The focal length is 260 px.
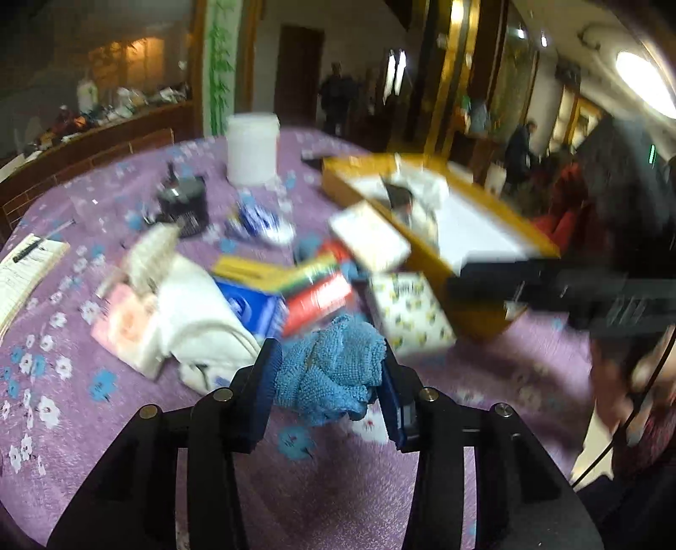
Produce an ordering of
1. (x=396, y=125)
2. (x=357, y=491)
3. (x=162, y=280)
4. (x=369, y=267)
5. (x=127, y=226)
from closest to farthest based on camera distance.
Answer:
(x=357, y=491)
(x=162, y=280)
(x=369, y=267)
(x=127, y=226)
(x=396, y=125)

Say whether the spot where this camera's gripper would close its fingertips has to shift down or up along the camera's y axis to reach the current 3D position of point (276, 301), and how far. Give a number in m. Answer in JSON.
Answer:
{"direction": "up", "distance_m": 0.020}

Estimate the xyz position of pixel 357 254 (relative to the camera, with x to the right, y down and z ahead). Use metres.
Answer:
(0.028, -0.020, 0.222)

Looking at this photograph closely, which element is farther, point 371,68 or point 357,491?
point 371,68

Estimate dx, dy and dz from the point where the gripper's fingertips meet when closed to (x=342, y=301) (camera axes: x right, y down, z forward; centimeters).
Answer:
(1.3, -1.7, 5.6)

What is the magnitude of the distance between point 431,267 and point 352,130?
3460 millimetres

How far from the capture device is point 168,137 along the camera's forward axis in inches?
35.27

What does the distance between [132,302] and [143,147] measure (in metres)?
1.11

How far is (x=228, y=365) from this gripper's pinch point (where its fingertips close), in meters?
0.06

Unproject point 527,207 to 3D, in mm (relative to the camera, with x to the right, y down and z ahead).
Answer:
(2802, -967, 2700)

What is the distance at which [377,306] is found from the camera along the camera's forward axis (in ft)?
0.66

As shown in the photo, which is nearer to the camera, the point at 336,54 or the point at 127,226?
the point at 127,226

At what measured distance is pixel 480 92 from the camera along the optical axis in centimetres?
201.4

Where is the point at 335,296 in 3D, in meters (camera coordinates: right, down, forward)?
(0.008, 0.014, 0.185)

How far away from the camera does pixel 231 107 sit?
111.9 centimetres

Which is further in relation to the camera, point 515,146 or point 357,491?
point 515,146

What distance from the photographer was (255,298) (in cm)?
15.6

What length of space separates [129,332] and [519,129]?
13.706 feet

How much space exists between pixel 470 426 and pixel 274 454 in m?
0.12

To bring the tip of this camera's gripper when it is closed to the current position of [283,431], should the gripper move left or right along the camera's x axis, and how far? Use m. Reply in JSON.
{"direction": "left", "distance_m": 0.025}

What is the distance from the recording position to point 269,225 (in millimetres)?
269

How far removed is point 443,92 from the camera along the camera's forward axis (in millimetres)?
1575

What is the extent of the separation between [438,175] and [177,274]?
1.515 feet

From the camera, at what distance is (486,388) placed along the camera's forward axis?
0.17 m

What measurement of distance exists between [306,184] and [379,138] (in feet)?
9.10

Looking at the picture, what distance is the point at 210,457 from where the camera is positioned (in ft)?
0.16

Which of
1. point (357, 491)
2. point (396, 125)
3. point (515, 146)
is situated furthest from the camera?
point (515, 146)
